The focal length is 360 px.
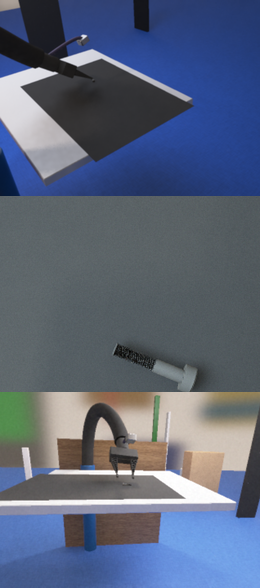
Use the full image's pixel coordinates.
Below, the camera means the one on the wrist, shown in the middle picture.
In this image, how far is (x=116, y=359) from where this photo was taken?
0.546 ft

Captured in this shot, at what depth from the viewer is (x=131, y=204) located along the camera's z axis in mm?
185

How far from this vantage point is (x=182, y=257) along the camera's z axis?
7.00 inches

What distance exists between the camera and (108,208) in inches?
7.25

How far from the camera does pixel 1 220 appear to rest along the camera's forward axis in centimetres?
18.3

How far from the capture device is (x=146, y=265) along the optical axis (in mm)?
177

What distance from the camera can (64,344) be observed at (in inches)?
6.62

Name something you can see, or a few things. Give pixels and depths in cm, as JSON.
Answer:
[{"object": "bolt", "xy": [160, 368], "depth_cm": 15.7}]
